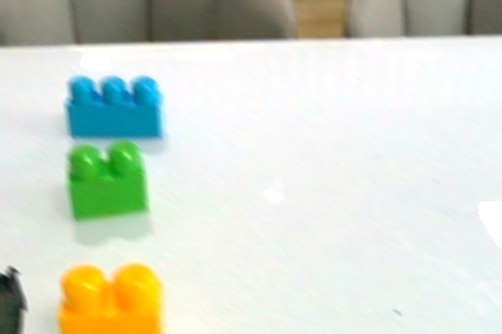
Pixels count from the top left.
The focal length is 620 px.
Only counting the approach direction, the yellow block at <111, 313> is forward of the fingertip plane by 19.6 cm.
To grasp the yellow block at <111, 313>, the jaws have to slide left.
